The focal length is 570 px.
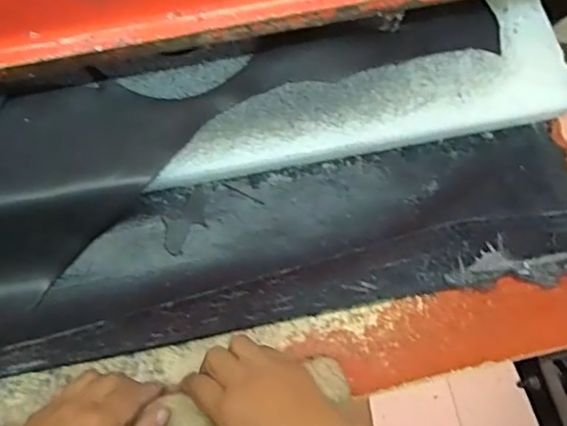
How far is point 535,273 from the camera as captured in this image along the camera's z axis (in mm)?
560

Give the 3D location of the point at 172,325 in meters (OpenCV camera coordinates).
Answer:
(-0.097, 0.098, 0.492)

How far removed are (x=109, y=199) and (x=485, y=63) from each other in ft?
1.308

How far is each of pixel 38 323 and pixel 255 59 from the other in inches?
12.78

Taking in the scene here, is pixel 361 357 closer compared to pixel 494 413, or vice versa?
pixel 361 357

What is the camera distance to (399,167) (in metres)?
0.595

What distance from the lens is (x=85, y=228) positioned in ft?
1.698

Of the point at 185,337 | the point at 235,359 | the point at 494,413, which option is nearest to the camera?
the point at 235,359

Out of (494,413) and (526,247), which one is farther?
(494,413)

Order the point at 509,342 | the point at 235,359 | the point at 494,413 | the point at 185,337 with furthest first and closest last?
1. the point at 494,413
2. the point at 509,342
3. the point at 185,337
4. the point at 235,359

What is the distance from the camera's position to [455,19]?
597 millimetres

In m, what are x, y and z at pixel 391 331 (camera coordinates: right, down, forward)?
(0.095, 0.105, 0.531)

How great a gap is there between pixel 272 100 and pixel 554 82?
0.919 ft

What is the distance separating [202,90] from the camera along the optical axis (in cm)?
54.7

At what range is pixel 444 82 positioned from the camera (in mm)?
586

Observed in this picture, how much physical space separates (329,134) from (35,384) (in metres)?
0.347

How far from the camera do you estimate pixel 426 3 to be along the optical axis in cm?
55.3

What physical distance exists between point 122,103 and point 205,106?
8.0cm

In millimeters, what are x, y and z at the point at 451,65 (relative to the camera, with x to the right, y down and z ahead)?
(167, -149, 591)

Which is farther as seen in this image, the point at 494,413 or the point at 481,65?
the point at 494,413

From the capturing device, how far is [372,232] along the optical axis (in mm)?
561

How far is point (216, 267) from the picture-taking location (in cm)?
53.0

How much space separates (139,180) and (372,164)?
0.236 metres
